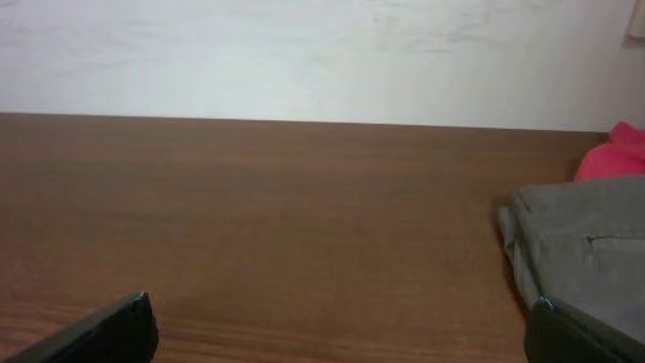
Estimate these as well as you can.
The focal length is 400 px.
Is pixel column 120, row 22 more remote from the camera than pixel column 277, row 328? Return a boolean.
true

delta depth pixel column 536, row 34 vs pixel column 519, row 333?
In this image, pixel column 536, row 34 is behind pixel column 519, row 333 by roughly 23.6 cm.

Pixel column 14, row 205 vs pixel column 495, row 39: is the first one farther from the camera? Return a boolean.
false

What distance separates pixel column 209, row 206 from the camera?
The distance between the lens and pixel column 209, row 206 is 44.1 cm.

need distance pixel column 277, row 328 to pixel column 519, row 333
The distance of pixel column 277, row 328 from pixel column 519, row 333 is about 17.7 cm.

